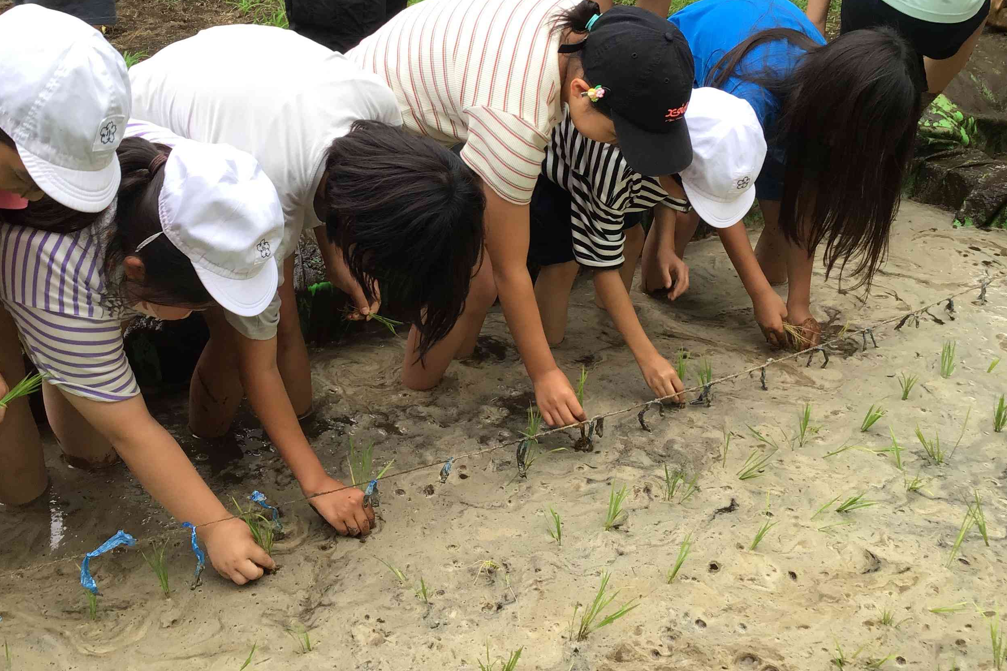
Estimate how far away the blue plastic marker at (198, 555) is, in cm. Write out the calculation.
Edge pixels: (184, 522), (197, 584)
True span across the view ≈ 13.0 cm
Span in pixels = √((197 − 184)² + (584 − 522)²) = 63 px
Focal length ≈ 1050 px
Depth = focal length × true span ÷ span in pixels = 1050 × 13.0 ÷ 63 = 216.7 cm
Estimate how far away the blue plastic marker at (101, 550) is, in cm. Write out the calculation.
Edge pixels: (125, 531), (82, 586)
True span across the view ≈ 14.1 cm
Span in pixels = √((125 − 82)² + (586 − 531)²) = 70 px
Depth = focal length × true span ÷ span in pixels = 1050 × 14.1 ÷ 70 = 211.5 cm
